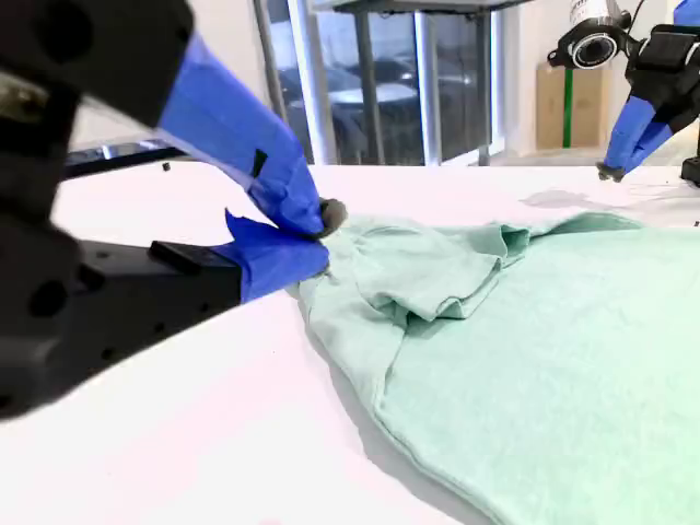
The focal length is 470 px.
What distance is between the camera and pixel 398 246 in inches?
9.99

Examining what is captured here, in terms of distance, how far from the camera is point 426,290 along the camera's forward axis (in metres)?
0.199

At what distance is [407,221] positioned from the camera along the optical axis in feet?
0.927

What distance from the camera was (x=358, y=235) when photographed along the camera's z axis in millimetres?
268

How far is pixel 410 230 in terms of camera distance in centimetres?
27.0

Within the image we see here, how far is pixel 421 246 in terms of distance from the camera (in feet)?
0.825

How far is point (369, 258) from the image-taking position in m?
0.242

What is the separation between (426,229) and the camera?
0.895 ft
